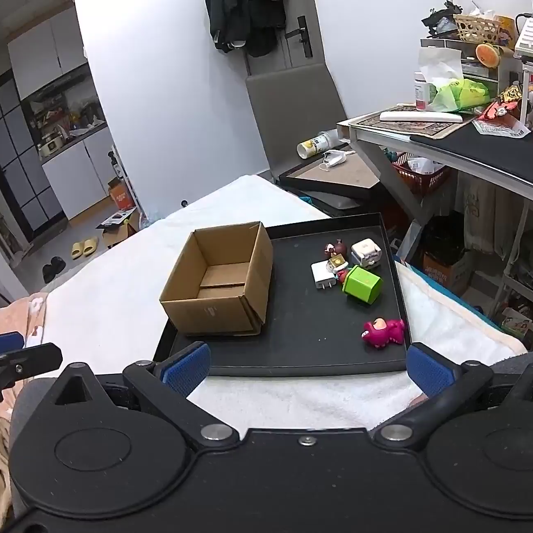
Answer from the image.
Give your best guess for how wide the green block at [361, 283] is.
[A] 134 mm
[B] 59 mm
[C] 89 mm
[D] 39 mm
[B]
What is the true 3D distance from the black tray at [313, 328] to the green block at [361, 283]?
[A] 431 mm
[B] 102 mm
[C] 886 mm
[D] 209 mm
[B]
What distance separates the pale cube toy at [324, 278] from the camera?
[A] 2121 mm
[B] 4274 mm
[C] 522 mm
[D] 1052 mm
[C]
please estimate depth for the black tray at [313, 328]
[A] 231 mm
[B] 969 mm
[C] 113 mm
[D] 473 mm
[D]
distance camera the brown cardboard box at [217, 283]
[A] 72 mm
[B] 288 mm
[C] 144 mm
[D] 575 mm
[D]
